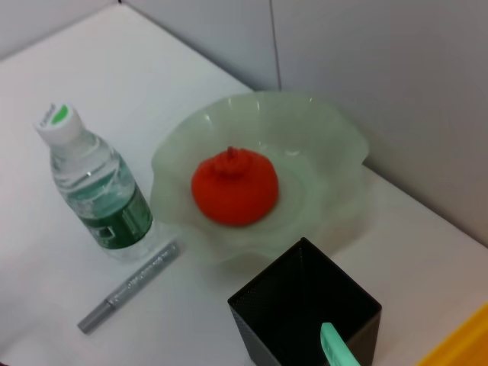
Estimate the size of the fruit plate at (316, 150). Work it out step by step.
True size ~ 20.0 cm
Opposite edges: (153, 182), (360, 168)
Apparent size = sqrt((360 - 153)**2 + (182 - 168)**2) = 207 px
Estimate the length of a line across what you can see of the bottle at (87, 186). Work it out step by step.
True size ~ 5.9 cm
Opposite edges: (66, 202), (124, 161)
Apparent size = sqrt((124 - 66)**2 + (202 - 161)**2) = 71 px
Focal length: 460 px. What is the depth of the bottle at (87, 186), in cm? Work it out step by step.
Distance = focal length * true size / apparent size = 460 * 5.9 / 71 = 38.2 cm
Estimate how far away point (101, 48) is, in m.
0.717
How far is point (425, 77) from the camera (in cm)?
38.3
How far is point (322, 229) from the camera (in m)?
0.439
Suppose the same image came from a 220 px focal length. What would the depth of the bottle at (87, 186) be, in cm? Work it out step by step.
Distance = focal length * true size / apparent size = 220 * 5.9 / 71 = 18.3 cm
